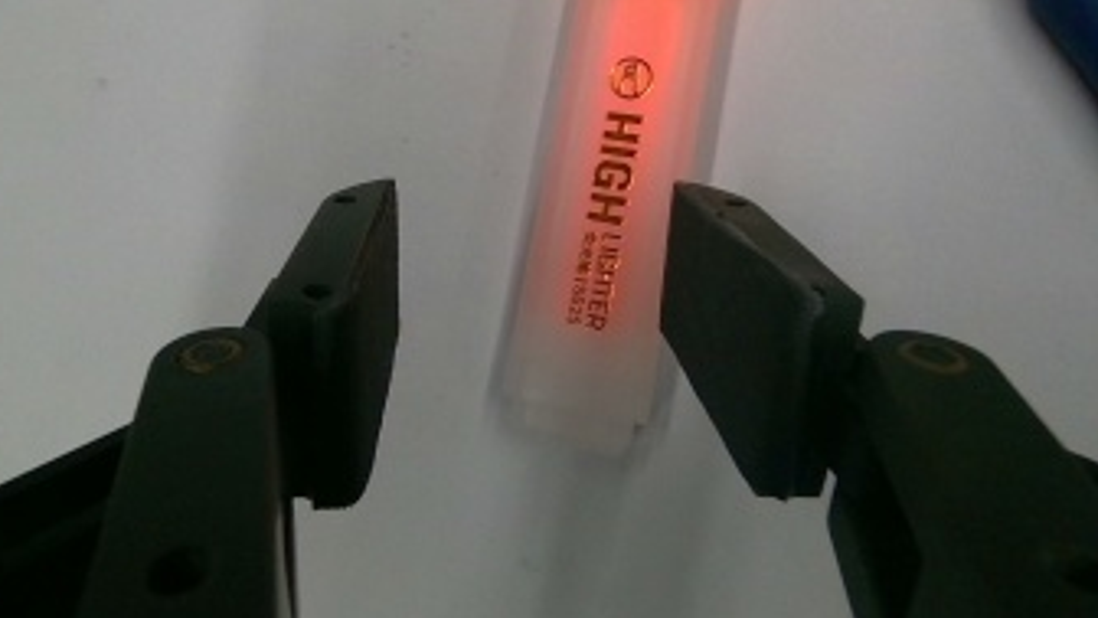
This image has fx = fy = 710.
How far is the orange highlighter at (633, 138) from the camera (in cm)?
12.2
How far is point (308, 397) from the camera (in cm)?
7.6
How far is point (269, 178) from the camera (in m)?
0.15
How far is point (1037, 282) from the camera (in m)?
0.12
